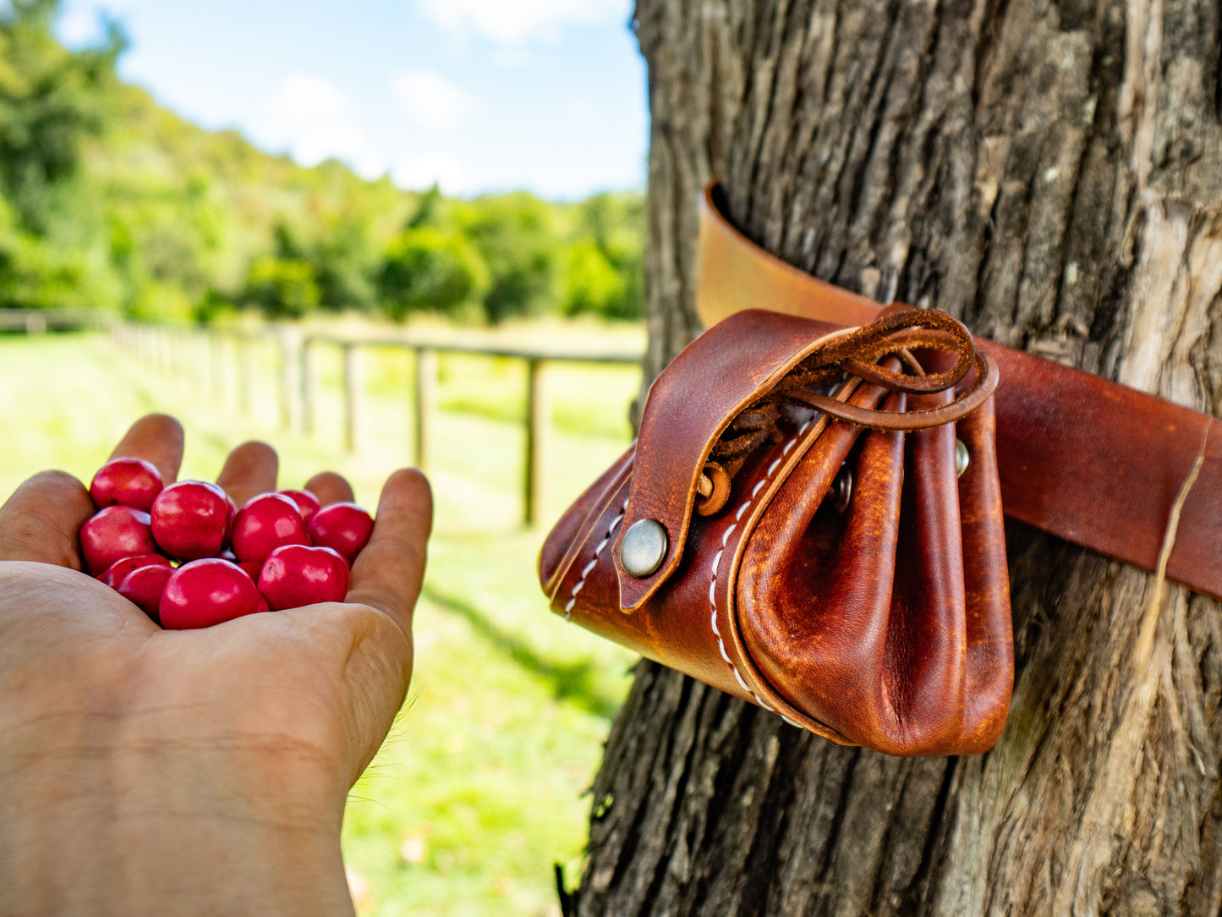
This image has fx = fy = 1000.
what is distance of the pile of red berry @ (216, 546) to the camera
A) 43.8 cm
B) 30.7 cm
B) 30.7 cm
Compared with the surface at (410, 543), is the leather flap @ (700, 425) closer to the camera?
A) No
B) Yes
B) Yes
What distance is the surface at (1214, 310) from the camera at?
A) 25.0 cm
B) 15.5 cm
A) 25.0 cm
How far does the camera sit from the brown leather pouch @ (812, 529)?
A) 11.1 cm
B) 23.8 cm
C) 109.6 cm
D) 51.1 cm
B) 23.8 cm
Tell me the distance between the camera and the leather cord knot @ (856, 365).
A) 195.5 cm
B) 95.7 cm
C) 22.9 cm
D) 46.8 cm
C) 22.9 cm
The surface at (903, 176) — depth?
A) 18.1 cm
B) 28.6 cm
C) 11.4 cm
B) 28.6 cm
How far away from the viewer does the surface at (1148, 667) sit?
A) 14.0 cm
B) 25.4 cm
B) 25.4 cm
